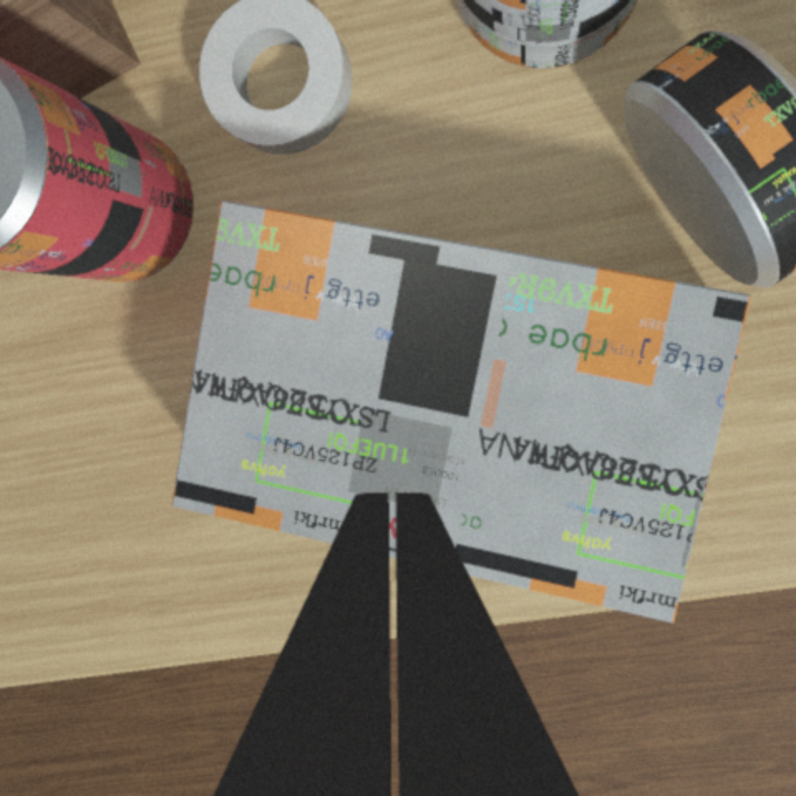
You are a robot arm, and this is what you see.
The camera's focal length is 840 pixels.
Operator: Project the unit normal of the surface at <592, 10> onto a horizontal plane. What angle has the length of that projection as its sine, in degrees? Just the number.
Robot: 90
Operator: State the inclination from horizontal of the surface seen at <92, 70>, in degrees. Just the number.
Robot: 90
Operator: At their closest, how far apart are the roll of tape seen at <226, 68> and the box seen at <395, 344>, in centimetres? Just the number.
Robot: 2.7
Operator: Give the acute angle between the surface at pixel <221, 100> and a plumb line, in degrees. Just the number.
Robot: 90
